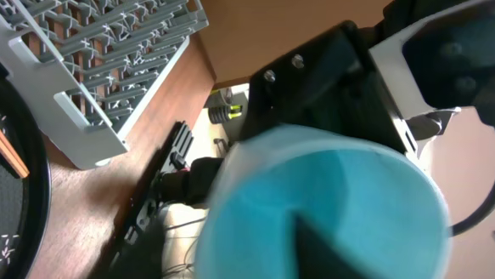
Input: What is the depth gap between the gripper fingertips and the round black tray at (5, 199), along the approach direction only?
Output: About 17.5 cm.
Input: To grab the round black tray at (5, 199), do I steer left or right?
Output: Left.
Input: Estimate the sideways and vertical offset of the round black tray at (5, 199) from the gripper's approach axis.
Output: 26.1 cm left; 14.3 cm down.
